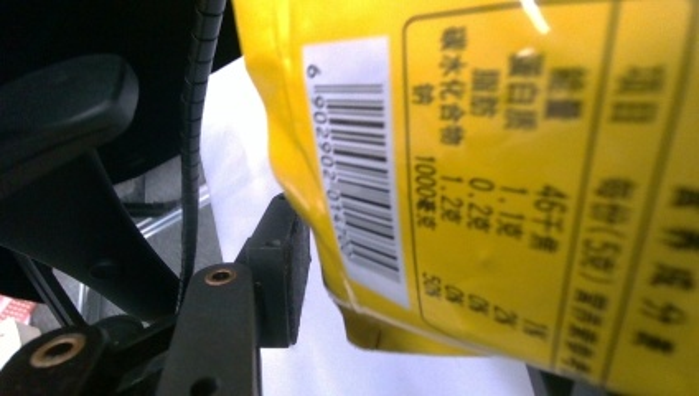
What distance is pixel (53, 137) from the camera at?
0.19 meters
What distance is pixel (299, 357) from the camera at?
0.17 meters
What distance is pixel (228, 121) from the camera at?
0.29 meters
What distance is pixel (276, 188) from the camera at?
0.24 meters
What distance is pixel (99, 119) from the camera at?
0.20 meters
What distance is pixel (323, 297) from the camera at?
0.18 meters
How far away from the viewer does pixel (134, 294) sit?
0.33 meters
